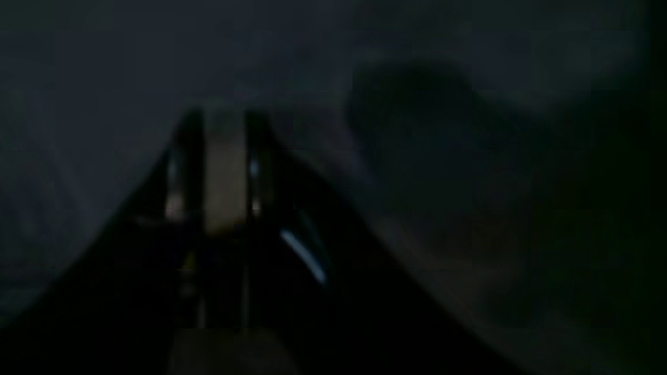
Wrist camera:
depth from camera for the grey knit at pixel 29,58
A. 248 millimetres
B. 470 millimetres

A. 248 millimetres

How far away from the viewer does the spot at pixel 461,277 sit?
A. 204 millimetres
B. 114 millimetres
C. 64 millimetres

A. 204 millimetres

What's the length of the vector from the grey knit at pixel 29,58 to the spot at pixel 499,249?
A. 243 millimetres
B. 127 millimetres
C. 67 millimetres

A. 243 millimetres

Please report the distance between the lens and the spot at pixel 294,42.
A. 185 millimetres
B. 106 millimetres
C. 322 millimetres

A. 185 millimetres

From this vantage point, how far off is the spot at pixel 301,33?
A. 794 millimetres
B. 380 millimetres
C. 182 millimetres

C. 182 millimetres

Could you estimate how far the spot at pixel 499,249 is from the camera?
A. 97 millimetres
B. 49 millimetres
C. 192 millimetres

C. 192 millimetres

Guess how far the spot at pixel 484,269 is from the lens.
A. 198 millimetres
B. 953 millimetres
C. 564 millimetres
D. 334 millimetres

A. 198 millimetres

